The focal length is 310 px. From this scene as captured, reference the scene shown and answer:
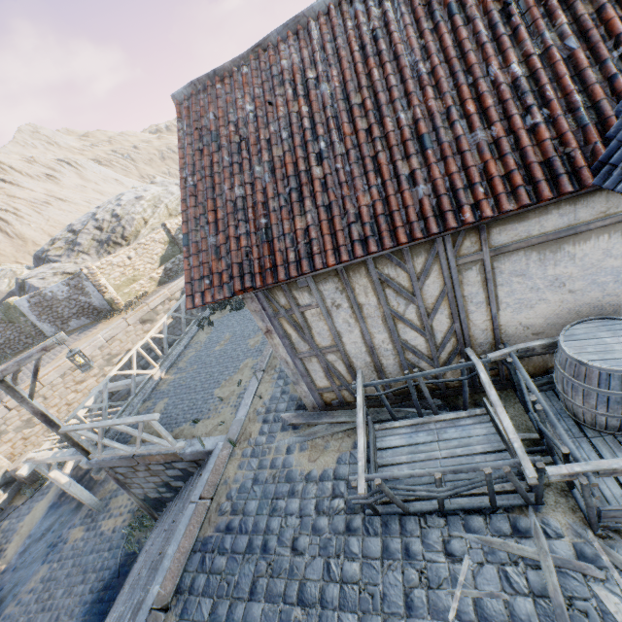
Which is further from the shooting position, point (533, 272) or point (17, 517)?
point (17, 517)

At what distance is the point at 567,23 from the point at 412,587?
6.56m

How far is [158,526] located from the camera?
8.04m

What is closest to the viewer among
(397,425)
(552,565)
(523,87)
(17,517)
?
(552,565)

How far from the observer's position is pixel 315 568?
3.98 m

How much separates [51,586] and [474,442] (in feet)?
41.4

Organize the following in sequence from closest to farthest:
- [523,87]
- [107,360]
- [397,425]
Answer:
[523,87], [397,425], [107,360]

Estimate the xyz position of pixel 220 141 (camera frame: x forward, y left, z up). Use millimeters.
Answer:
(5402, 1578, 2946)

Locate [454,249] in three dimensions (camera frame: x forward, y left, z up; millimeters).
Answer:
(3902, -1799, 774)

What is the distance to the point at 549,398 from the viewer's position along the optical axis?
14.6 ft

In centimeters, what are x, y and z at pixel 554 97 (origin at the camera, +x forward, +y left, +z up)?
(341, -267, 234)

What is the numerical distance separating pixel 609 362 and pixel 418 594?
10.8ft

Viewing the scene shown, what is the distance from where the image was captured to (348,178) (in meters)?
4.27

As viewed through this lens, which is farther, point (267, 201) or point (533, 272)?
point (267, 201)

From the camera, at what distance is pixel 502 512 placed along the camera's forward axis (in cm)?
369

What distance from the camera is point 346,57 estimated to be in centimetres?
461

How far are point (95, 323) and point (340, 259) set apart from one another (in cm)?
2070

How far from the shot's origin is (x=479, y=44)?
3865mm

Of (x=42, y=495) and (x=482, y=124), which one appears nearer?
(x=482, y=124)

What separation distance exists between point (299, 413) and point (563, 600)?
4.20 m

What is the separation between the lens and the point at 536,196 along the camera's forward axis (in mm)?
3322

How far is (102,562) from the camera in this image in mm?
9125

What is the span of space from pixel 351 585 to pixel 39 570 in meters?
11.9
